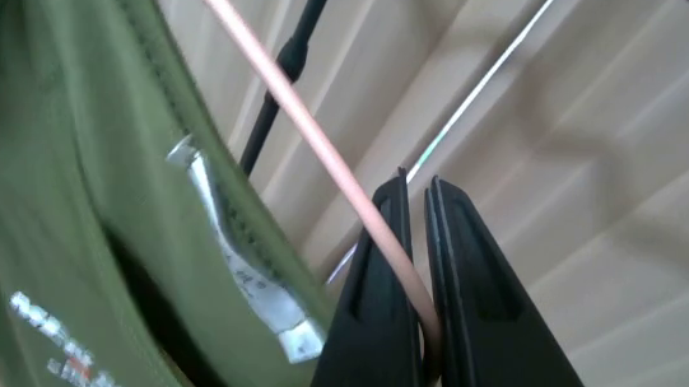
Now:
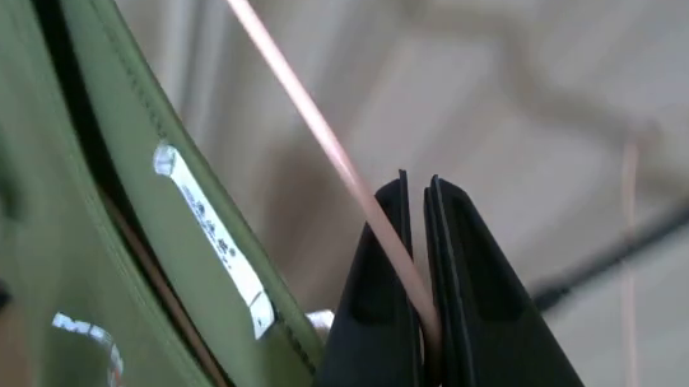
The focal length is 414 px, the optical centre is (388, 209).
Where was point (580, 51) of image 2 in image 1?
out of view
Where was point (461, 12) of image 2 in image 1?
[662, 233]
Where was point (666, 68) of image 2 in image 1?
out of view
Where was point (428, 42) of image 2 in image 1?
[617, 248]
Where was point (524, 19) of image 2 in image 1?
out of view
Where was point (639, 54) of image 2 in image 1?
out of view
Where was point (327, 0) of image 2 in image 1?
[527, 190]
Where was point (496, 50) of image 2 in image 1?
out of view
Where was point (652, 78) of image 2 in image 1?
out of view
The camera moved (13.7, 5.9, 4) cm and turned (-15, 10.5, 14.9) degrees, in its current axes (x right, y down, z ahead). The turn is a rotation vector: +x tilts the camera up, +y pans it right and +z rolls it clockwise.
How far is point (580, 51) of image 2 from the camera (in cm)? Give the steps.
Match in image 1: out of view, so can't triangulate
Depth by eye ≈ 51.2 cm
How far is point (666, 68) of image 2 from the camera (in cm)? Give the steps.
Match in image 1: out of view, so can't triangulate
Depth by eye ≈ 50.0 cm
